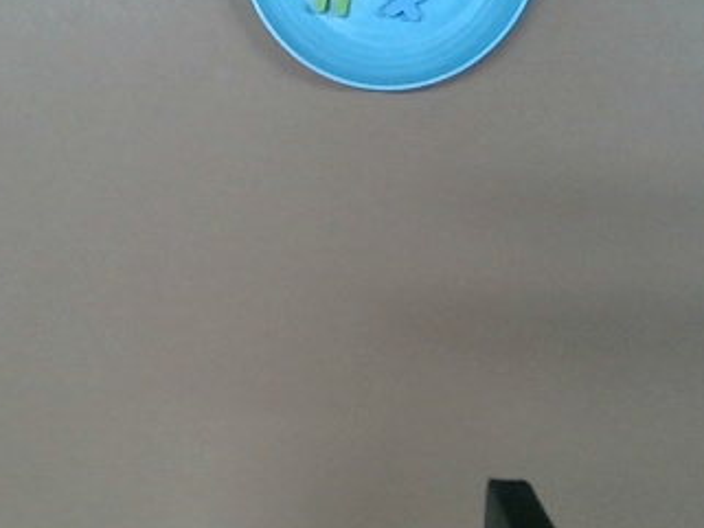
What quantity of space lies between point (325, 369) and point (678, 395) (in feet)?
0.858

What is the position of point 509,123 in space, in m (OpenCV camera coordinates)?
(0.110, -0.099, 0.603)

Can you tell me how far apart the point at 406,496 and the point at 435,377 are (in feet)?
0.320

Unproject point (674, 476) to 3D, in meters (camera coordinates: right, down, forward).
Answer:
(0.241, 0.159, 0.668)

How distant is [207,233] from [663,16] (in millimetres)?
353

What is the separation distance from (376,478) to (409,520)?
4.3cm

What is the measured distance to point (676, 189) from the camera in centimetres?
61.7

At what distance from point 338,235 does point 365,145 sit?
68 mm

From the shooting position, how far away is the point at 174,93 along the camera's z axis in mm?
591

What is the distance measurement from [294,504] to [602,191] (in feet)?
1.078

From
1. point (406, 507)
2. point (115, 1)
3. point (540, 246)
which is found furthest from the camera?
point (406, 507)

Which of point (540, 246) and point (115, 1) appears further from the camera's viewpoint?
point (540, 246)

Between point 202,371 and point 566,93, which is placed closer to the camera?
point 566,93

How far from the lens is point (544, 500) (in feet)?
2.198

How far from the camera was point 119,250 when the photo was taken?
2.021 feet

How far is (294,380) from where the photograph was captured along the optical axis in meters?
0.643

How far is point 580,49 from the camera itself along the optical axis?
0.592 meters

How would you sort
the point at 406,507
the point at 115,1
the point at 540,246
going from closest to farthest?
the point at 115,1
the point at 540,246
the point at 406,507

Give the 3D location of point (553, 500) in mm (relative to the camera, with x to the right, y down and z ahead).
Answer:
(152, 179, 670)

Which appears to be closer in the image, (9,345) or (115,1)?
(115,1)

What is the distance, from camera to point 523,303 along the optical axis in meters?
0.633

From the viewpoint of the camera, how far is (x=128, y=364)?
637 mm

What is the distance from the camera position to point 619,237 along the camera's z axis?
624 mm
